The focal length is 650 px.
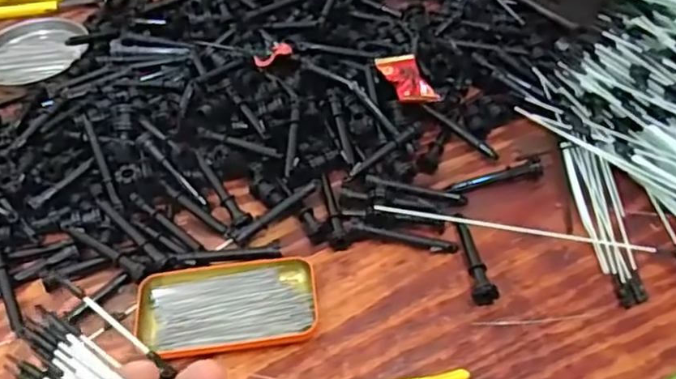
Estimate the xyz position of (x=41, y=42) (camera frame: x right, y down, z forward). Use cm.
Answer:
(-37.9, -18.8, 83.1)

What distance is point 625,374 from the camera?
1.611 ft

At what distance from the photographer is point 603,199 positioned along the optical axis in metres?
0.602

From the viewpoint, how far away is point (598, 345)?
0.510 m

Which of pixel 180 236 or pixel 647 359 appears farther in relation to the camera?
pixel 180 236

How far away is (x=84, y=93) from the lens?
2.438 feet

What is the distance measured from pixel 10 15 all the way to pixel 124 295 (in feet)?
1.842

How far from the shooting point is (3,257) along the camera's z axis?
0.576 meters

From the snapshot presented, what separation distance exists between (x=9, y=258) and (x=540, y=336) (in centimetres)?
46.4

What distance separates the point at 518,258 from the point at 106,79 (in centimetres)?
50.8

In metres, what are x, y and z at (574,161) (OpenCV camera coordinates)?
(0.229, -0.027, 0.634)

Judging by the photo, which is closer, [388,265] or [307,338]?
[307,338]

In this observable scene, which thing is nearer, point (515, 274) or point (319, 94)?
point (515, 274)

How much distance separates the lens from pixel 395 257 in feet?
1.889

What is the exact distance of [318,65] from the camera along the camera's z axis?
711mm

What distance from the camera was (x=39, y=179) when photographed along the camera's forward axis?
2.037 feet

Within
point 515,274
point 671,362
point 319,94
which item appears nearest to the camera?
point 671,362

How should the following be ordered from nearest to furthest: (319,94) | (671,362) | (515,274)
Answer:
(671,362) < (515,274) < (319,94)

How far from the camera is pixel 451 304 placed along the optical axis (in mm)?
540

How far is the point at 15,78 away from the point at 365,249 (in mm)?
506

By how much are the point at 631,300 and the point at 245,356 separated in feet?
1.045

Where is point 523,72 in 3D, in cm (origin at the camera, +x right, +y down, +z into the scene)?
(20.1, -12.7, 71.0)

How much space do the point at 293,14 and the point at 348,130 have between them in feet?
0.755
